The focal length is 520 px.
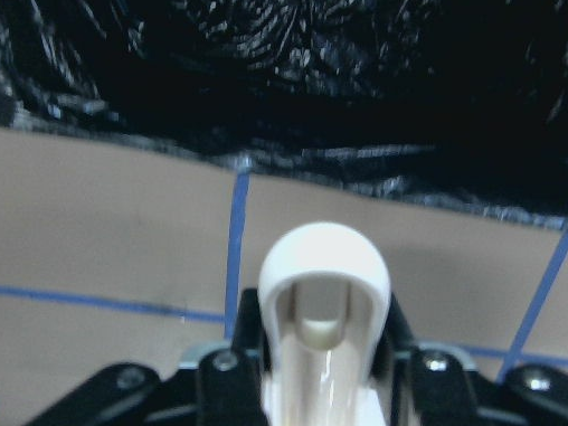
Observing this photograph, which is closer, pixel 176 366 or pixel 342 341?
pixel 342 341

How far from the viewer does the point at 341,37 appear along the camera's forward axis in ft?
1.02

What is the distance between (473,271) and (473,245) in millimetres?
22

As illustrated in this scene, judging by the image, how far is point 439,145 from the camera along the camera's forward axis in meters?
0.33

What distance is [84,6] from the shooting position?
300 mm

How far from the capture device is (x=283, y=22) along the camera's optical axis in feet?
1.01

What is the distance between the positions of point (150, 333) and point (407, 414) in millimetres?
354

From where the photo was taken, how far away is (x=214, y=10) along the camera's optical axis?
1.006 ft

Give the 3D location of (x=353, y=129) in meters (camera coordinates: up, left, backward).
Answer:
(0.053, -0.044, -0.324)

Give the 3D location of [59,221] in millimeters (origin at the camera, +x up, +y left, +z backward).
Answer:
(-7, 166, -381)

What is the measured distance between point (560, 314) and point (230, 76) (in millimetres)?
299

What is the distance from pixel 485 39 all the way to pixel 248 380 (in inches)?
10.86

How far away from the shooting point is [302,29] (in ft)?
1.01

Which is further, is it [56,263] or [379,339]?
[56,263]

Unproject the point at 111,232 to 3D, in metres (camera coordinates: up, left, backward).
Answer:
(-0.014, 0.128, -0.383)

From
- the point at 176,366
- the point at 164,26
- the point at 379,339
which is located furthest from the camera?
the point at 176,366

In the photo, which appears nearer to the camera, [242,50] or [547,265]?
[242,50]

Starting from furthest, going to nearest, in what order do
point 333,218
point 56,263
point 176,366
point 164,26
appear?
point 176,366 → point 56,263 → point 333,218 → point 164,26

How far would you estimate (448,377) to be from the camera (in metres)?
0.10

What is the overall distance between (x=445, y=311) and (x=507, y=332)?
0.173 feet

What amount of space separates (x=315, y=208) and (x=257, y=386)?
10.48 inches

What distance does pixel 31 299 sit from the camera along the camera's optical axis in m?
0.41

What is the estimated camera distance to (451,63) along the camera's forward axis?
1.026 ft
